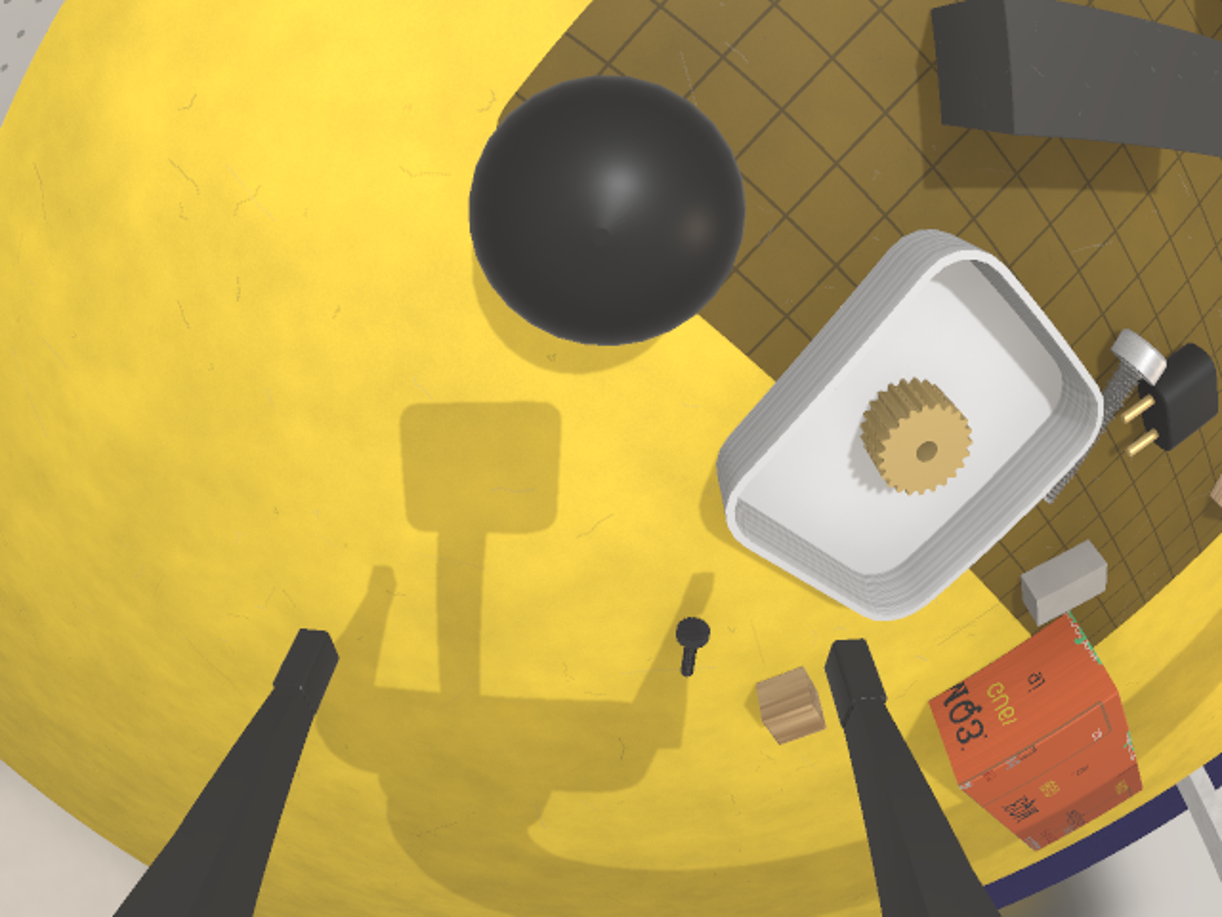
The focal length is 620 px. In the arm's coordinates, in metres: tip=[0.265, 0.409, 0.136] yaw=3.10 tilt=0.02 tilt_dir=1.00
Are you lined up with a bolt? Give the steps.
Bolt: at (692, 639)
Where the gripper would land: (597, 425)
Offset right in the picture ≈ 0.037 m
Offset up in the picture ≈ -0.093 m
Picture right, in the arm's axes = (cos(yaw), sin(yaw)) = (cos(3.10), sin(3.10)) = (-0.999, 0.042)
Picture up, in the arm's axes = (-sin(yaw), cos(yaw)) = (-0.042, -0.999)
Move = offset right × picture right + offset up × picture up = 0.037 × (-0.999, 0.042) + (-0.093) × (-0.042, -0.999) = (-0.033, 0.094) m
Target = tip + move = (0.265, 0.409) + (-0.033, 0.094) = (0.232, 0.503) m
Distance to move = √((-0.033)² + 0.094²) = 0.100 m
Lined up (within 0.02 m)? 0.100 ≥ 0.02, so no
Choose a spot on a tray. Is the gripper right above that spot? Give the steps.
Tray: at (831, 470)
Where the gripper would land: (597, 425)
Offset right in the picture ≈ 0.084 m
Offset up in the picture ≈ -0.016 m
Picture right, in the arm's axes = (cos(yaw), sin(yaw)) = (cos(3.10), sin(3.10)) = (-0.999, 0.042)
Picture up, in the arm's axes = (-sin(yaw), cos(yaw)) = (-0.042, -0.999)
Move = offset right × picture right + offset up × picture up = 0.084 × (-0.999, 0.042) + (-0.016) × (-0.042, -0.999) = (-0.083, 0.020) m
Target = tip + move = (0.265, 0.409) + (-0.083, 0.020) = (0.182, 0.429) m
Distance to move = √((-0.083)² + 0.020²) = 0.085 m
Lined up (within 0.02 m)? 0.085 ≥ 0.02, so no
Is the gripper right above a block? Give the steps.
Block: at (1077, 75)
Where the gripper would land: (597, 425)
Offset right in the picture ≈ 0.126 m
Offset up in the picture ≈ 0.128 m
Picture right, in the arm's axes = (cos(yaw), sin(yaw)) = (cos(3.10), sin(3.10)) = (-0.999, 0.042)
Picture up, in the arm's axes = (-sin(yaw), cos(yaw)) = (-0.042, -0.999)
Move = offset right × picture right + offset up × picture up = 0.126 × (-0.999, 0.042) + 0.128 × (-0.042, -0.999) = (-0.131, -0.123) m
Target = tip + move = (0.265, 0.409) + (-0.131, -0.123) = (0.134, 0.286) m
Distance to move = √((-0.131)² + (-0.123)²) = 0.180 m
Lined up (within 0.02 m)? 0.180 ≥ 0.02, so no
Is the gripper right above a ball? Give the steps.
Ball: at (606, 211)
Where the gripper would land: (597, 425)
Offset right in the picture ≈ 0.007 m
Offset up in the picture ≈ 0.083 m
Picture right, in the arm's axes = (cos(yaw), sin(yaw)) = (cos(3.10), sin(3.10)) = (-0.999, 0.042)
Picture up, in the arm's axes = (-sin(yaw), cos(yaw)) = (-0.042, -0.999)
Move = offset right × picture right + offset up × picture up = 0.007 × (-0.999, 0.042) + 0.083 × (-0.042, -0.999) = (-0.010, -0.083) m
Target = tip + move = (0.265, 0.409) + (-0.010, -0.083) = (0.255, 0.326) m
Distance to move = √((-0.010)² + (-0.083)²) = 0.084 m
Lined up (within 0.02 m)? 0.084 ≥ 0.02, so no
